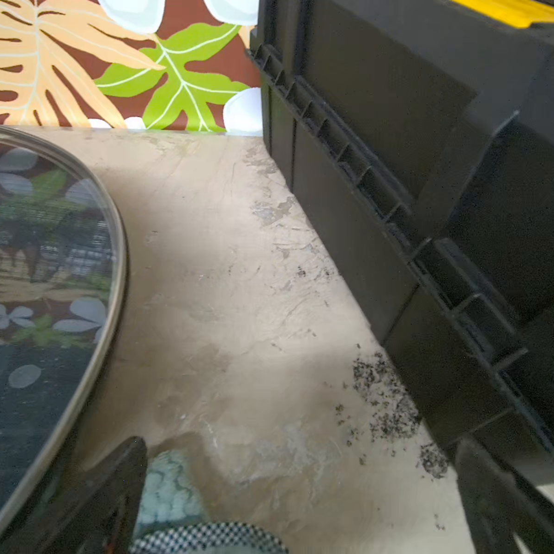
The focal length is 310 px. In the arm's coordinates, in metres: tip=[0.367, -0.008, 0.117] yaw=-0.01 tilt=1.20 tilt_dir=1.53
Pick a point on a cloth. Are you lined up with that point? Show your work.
Cloth: pixel (169, 479)
Spot straight below the gripper: (282, 510)
Error right in the picture ~ -0.059 m
Error up in the picture ~ 0.008 m
Picture right, in the arm's axes = (cos(yaw), sin(yaw)) = (cos(-0.01), sin(-0.01)) = (1.000, -0.010)
Picture up, in the arm's axes = (-sin(yaw), cos(yaw)) = (0.010, 1.000)
Move = error right * picture right + error up * picture up = -0.059 * (1.000, -0.010) + 0.008 * (0.010, 1.000) = (-0.059, 0.009) m
New position = tip + move = (0.367, -0.008) + (-0.059, 0.009) = (0.308, 0.001) m
Distance to move = sqrt((-0.059)**2 + 0.009**2) = 0.060 m
Lined up (within 0.02 m)? 0.060 >= 0.02, so no
